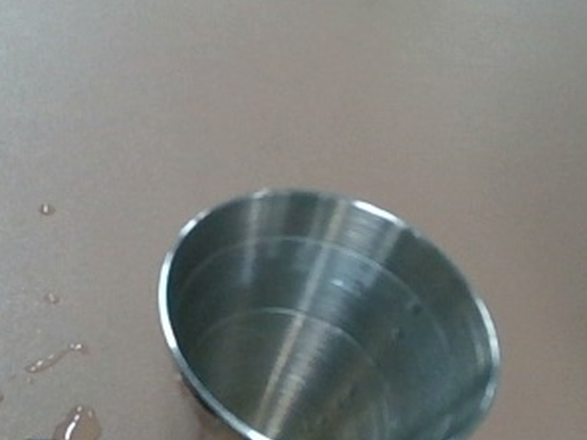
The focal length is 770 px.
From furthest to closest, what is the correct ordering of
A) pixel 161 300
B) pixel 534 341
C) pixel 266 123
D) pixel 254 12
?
pixel 254 12, pixel 266 123, pixel 534 341, pixel 161 300

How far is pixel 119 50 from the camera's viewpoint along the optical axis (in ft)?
1.128

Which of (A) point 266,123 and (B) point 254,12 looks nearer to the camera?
(A) point 266,123

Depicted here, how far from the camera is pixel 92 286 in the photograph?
0.804 feet

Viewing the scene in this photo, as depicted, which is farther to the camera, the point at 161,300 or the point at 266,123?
the point at 266,123

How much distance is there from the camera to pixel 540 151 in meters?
0.370

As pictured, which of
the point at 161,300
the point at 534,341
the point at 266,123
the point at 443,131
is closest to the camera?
the point at 161,300

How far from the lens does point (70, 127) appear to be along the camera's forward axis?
0.297 metres

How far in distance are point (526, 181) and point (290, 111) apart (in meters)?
0.109

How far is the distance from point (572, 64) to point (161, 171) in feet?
0.870

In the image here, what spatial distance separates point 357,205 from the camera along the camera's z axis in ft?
0.426

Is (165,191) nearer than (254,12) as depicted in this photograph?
Yes

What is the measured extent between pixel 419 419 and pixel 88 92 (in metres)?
0.238

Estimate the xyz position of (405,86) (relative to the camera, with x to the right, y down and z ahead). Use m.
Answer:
(0.054, -0.066, 0.382)

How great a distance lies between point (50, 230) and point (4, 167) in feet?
0.117

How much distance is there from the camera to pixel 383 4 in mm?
441

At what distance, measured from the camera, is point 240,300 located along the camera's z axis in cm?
13.9

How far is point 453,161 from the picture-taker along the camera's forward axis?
13.61 inches

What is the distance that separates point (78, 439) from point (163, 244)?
0.261 ft

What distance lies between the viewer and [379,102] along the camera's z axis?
36.6cm

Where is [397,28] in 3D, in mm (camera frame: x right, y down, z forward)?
(56, -104, 423)

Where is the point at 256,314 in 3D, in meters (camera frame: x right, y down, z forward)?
(-0.007, 0.017, 0.141)
